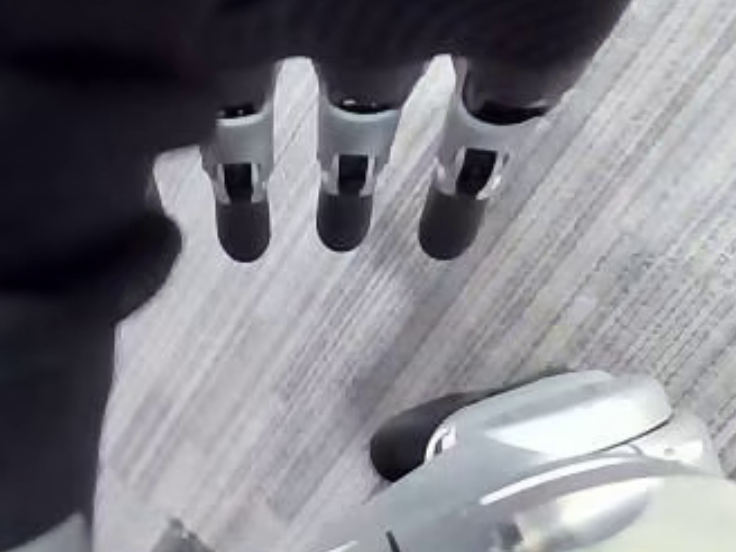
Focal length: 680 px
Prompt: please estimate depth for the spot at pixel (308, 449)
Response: 63.6 cm.

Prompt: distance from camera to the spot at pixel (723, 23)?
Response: 62.8 cm.

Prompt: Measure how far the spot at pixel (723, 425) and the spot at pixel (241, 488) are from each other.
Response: 41.1 cm.

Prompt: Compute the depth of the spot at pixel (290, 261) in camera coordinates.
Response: 66.1 cm.

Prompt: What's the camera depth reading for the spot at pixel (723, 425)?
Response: 59.3 cm.

